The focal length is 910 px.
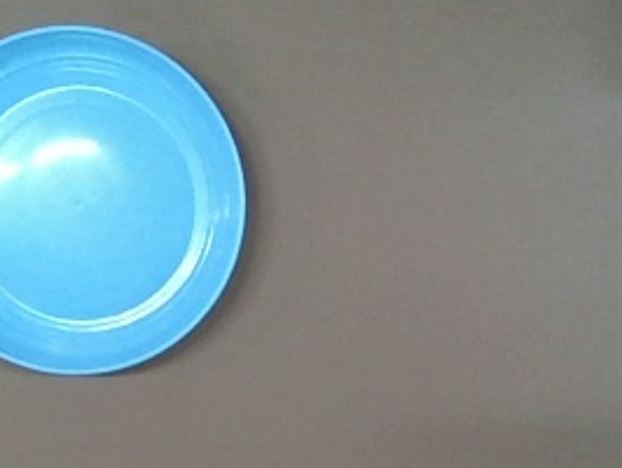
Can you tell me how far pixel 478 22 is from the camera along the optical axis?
56.0cm

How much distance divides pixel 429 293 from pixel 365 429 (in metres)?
0.092

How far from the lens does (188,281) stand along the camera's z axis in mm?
539

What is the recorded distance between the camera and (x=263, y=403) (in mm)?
549

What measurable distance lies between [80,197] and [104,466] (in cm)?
16.5

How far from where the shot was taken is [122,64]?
0.536 meters

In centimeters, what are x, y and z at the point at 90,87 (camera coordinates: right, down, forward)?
(-13.1, -8.5, 53.9)

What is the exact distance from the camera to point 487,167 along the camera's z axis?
0.559 m

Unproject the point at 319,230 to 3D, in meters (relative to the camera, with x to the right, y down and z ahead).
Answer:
(0.004, -0.001, 0.553)

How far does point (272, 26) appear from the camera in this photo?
55.2 cm

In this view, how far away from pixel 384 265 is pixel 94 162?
18.4cm

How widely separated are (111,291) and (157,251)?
1.46 inches

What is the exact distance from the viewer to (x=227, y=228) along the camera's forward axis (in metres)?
0.537

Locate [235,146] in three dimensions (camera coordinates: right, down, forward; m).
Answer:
(-0.046, -0.051, 0.550)

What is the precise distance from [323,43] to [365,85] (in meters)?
0.035

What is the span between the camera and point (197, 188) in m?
0.542

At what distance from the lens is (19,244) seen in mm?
537

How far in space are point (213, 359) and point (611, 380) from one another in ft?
0.805
